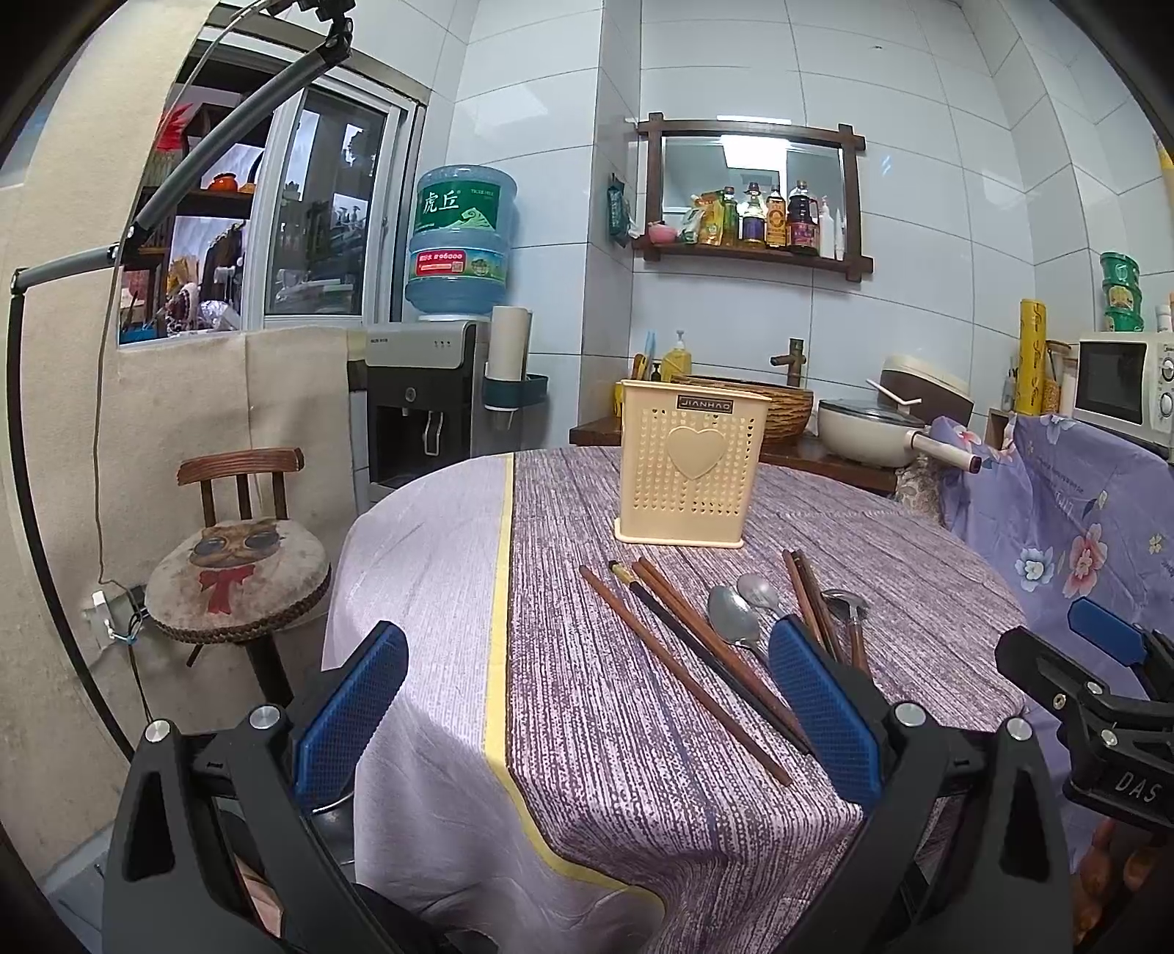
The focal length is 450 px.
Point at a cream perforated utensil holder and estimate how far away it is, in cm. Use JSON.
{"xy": [690, 442], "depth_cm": 40.9}
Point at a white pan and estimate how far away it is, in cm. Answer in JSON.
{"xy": [862, 432], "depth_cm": 85.0}
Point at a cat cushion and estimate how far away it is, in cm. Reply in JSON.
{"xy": [234, 581], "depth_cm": 46.2}
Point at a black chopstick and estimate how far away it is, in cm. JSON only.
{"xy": [617, 568], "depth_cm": 37.6}
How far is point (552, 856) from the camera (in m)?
0.172
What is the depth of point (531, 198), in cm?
102.5
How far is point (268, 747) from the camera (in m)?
0.053
